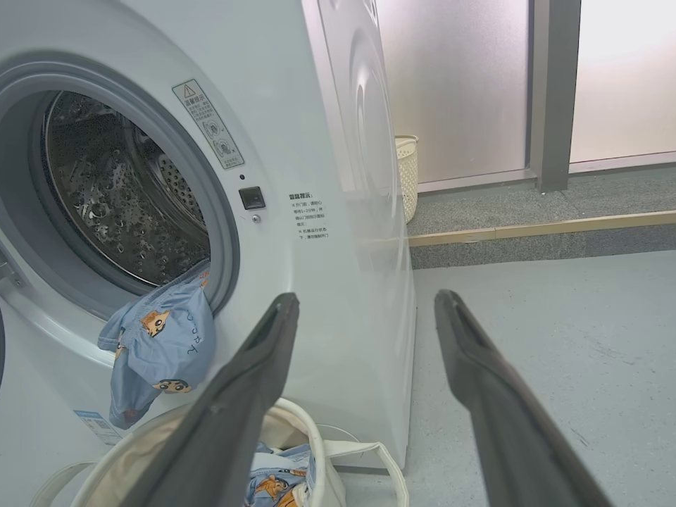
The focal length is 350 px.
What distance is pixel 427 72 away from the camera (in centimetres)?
116.3

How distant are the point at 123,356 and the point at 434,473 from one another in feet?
1.583

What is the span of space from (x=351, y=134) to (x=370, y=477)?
51.6 centimetres

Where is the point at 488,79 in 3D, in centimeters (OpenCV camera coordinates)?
(50.5, -58.8, 113.3)

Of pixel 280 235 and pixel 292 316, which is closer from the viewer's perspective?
pixel 292 316

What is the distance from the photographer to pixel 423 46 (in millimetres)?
1130

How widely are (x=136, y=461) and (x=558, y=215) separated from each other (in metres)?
1.082

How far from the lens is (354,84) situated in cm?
38.1

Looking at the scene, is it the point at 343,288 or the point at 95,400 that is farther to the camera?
the point at 95,400

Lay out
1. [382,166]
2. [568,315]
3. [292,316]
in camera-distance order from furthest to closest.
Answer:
[568,315] > [382,166] > [292,316]

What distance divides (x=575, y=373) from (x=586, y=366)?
0.030 metres

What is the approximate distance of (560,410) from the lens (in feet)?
1.876

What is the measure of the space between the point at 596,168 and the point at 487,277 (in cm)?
56.7

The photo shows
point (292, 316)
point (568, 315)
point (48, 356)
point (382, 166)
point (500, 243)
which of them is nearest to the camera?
point (292, 316)

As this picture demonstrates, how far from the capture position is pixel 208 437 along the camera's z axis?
0.217 feet

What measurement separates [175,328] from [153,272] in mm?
209

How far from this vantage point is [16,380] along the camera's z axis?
1.987 ft

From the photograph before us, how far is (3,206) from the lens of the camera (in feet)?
1.472

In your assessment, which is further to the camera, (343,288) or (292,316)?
(343,288)

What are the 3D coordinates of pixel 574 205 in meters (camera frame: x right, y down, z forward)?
(0.697, -0.140, 0.972)

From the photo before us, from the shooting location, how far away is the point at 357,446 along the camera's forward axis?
16.89 inches

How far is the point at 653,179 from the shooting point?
996mm

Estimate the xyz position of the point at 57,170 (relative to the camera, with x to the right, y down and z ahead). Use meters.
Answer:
(-0.401, -0.119, 0.518)
